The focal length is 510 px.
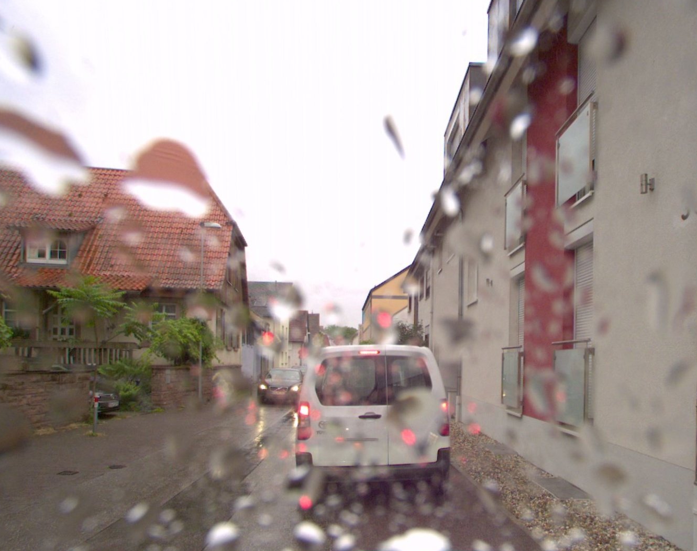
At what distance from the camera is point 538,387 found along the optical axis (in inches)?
292

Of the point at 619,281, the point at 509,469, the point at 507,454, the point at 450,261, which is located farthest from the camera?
the point at 450,261

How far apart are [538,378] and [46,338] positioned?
1825 cm

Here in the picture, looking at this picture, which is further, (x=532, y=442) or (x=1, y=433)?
(x=1, y=433)

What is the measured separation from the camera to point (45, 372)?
11129mm

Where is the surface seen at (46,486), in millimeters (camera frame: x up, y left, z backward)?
(-2565, 3663, -6259)

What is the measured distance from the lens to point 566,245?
6.73 m

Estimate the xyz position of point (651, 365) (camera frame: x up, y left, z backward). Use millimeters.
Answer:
(-818, -2828, -4413)

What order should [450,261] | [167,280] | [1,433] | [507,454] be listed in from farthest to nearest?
[167,280] → [450,261] → [1,433] → [507,454]

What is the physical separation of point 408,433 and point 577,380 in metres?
2.26

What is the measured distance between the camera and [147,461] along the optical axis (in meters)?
7.89

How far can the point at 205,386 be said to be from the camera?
61.7 feet

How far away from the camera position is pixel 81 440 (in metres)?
9.86

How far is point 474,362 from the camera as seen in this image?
12.1 m

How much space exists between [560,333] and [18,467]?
773cm

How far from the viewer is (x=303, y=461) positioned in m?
5.29

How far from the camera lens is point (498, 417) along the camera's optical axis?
954cm

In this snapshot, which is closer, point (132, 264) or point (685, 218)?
point (685, 218)

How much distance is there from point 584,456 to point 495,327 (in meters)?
4.67

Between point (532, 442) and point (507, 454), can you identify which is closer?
point (532, 442)

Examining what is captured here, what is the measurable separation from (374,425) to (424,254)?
16094 mm

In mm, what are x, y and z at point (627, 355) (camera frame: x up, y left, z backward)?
(-798, -2860, -4878)

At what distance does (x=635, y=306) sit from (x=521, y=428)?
13.1ft
